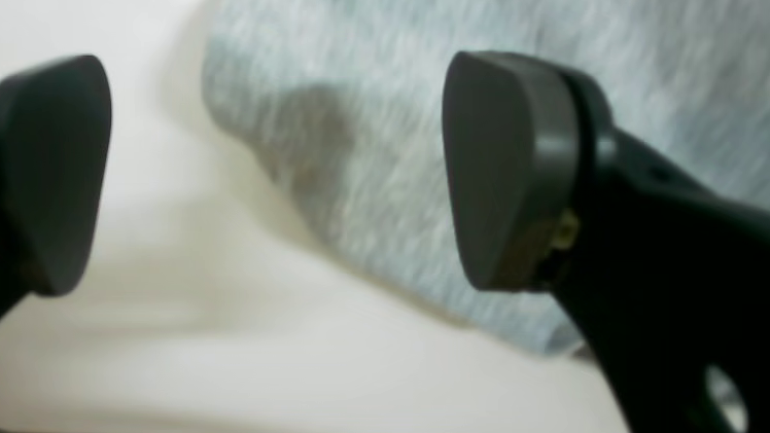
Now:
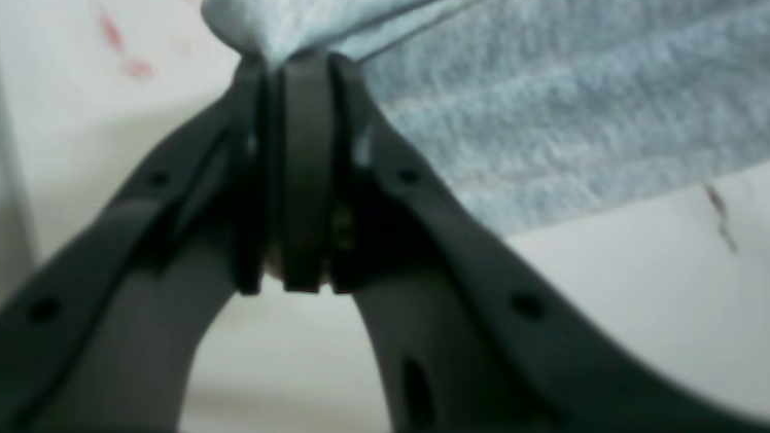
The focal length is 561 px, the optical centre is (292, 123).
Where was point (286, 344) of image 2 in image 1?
[136, 91]
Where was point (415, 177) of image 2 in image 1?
on the gripper
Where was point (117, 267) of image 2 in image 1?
on the gripper
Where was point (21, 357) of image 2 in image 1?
on the gripper
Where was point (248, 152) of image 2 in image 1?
on the gripper
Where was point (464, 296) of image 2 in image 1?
on the gripper
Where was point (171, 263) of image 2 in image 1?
on the gripper
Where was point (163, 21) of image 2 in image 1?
out of view
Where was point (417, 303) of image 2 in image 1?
on the gripper
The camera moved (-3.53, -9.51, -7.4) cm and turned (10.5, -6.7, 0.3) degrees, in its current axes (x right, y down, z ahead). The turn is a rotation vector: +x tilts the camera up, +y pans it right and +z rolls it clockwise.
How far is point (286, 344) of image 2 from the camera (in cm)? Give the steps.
Same point in image 1: (136, 91)
Lens distortion: small
Corrected for the turn = (136, 91) rotated by (-10.5, 6.7, -0.3) degrees = (204, 194)
Shift in y = 194 - 344 = -150 px
Pixels from centre = 194 - 123 = 71 px
Depth = (focal length × move down - pixels from centre × move ahead) / shift = (561 × (-9.51) - 71 × (-7.4)) / (-150) = (-5335.11 - (-525.4)) / (-150) = -4809.71 / (-150) = 32.1 cm
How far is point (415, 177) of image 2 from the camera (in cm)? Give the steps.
Same point in image 1: it moves with the camera, so can't triangulate
Depth ≈ 8.6 cm
